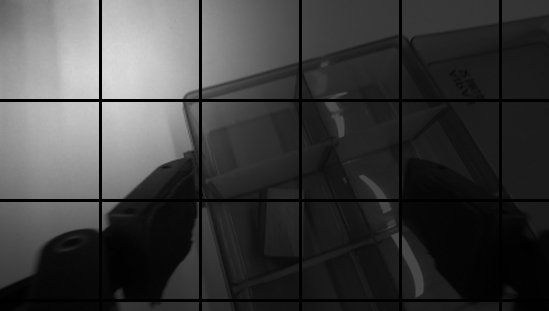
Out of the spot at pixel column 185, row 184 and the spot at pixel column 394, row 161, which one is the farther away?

spot at pixel column 394, row 161

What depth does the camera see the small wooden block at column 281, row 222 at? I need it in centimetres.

14.7

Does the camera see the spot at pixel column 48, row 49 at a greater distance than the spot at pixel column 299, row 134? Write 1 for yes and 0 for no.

1

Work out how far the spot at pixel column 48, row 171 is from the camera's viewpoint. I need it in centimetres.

17.5

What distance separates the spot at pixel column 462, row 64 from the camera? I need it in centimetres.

18.0

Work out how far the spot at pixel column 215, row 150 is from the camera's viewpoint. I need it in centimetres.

17.9

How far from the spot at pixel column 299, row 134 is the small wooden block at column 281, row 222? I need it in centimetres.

6.1

